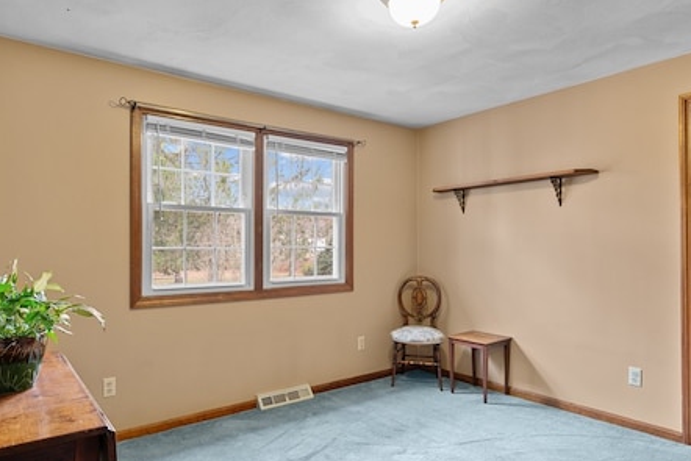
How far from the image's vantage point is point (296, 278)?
13.1 feet

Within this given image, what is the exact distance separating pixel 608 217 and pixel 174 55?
3.11 meters

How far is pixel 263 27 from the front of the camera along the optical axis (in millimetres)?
2605

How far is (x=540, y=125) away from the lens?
3.88 m

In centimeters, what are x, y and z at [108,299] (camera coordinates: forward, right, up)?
(294, -149, -43)

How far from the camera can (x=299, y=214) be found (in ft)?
13.2

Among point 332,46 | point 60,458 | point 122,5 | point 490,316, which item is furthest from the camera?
point 490,316

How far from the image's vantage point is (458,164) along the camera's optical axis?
4476 millimetres

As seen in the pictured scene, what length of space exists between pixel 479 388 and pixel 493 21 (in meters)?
2.95

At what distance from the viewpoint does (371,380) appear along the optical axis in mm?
4330

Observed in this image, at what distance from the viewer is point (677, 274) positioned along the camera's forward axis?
314 cm

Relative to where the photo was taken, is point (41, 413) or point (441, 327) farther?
point (441, 327)

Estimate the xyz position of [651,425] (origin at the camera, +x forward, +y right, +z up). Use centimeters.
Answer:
(321, 198, -128)

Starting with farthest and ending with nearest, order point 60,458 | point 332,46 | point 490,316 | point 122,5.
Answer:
point 490,316, point 332,46, point 122,5, point 60,458

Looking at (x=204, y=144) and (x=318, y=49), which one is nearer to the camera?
(x=318, y=49)

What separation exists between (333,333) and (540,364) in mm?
1658

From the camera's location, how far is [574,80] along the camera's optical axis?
3557mm

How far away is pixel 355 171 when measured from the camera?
172 inches

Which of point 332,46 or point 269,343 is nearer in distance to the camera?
point 332,46

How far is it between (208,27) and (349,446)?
255 cm

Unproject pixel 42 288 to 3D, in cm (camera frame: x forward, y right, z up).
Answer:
(175, -114, -22)

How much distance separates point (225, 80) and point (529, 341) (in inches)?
121

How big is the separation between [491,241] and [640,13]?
80.5 inches
